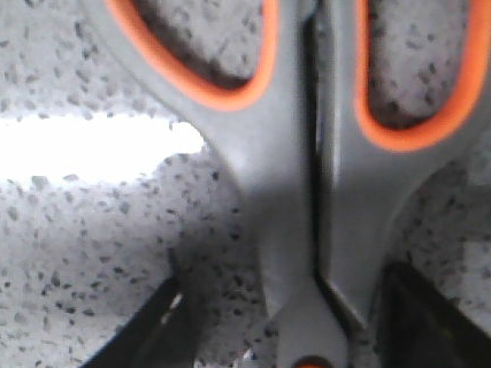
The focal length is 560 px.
Operator: Exercise: find the lateral displacement from the fingertips to the scissors. (in mm)
Robot: Right: 6 millimetres
Operator: Give the vertical distance between the gripper's pointing direction and the scissors in the hand-mounted camera view. (in mm)
Robot: Up: 18 millimetres
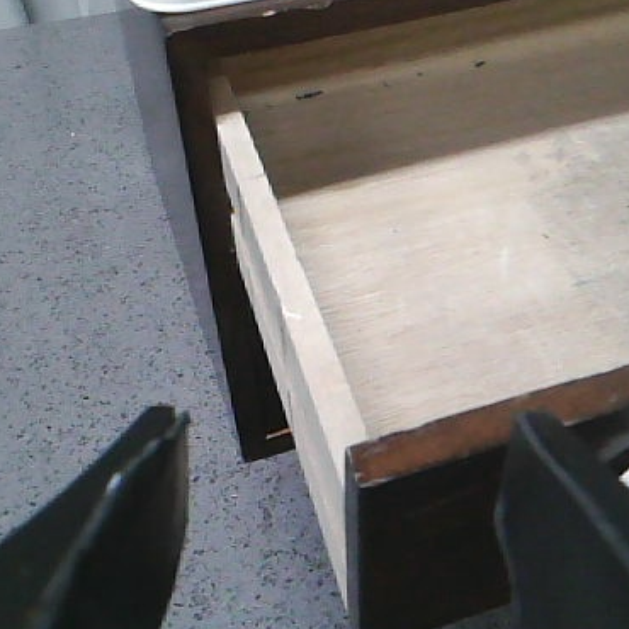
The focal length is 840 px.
Operator: Exercise: find the lateral displacement from the fingertips to the drawer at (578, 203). (in mm)
Robot: Right: 92 millimetres
